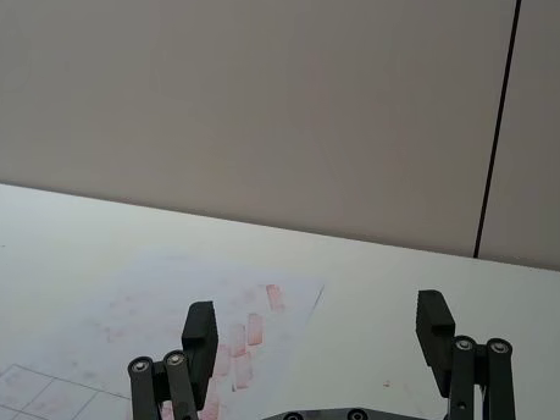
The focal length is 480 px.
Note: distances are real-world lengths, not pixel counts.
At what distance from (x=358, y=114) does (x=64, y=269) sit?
34.3cm

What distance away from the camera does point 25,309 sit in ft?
1.475

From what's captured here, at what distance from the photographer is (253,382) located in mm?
375

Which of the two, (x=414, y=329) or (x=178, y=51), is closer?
(x=414, y=329)

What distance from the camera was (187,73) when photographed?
54.0 cm

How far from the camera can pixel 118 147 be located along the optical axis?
2.014 feet

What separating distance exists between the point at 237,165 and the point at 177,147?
79mm

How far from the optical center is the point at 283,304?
0.457m

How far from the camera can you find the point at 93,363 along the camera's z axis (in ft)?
1.286

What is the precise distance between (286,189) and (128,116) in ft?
0.700

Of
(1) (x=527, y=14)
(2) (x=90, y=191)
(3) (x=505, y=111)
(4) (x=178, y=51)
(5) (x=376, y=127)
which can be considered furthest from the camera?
(2) (x=90, y=191)

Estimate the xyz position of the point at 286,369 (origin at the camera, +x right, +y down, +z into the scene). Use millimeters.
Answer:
(5, 126, 387)

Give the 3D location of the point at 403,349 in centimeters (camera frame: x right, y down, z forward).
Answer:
(10.3, 11.7, 40.2)

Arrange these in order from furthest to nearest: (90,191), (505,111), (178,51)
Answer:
(90,191) → (178,51) → (505,111)

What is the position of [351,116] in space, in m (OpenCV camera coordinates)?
(0.076, -0.099, 0.501)

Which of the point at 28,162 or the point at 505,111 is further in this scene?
the point at 28,162

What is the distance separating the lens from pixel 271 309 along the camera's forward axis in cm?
45.0

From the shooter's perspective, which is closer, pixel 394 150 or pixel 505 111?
pixel 505 111

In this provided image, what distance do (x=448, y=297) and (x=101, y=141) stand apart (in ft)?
1.489

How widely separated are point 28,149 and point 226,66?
1.057ft

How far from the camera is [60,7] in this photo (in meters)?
0.553

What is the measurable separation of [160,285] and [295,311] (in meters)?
0.138

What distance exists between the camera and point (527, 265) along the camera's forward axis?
508 mm
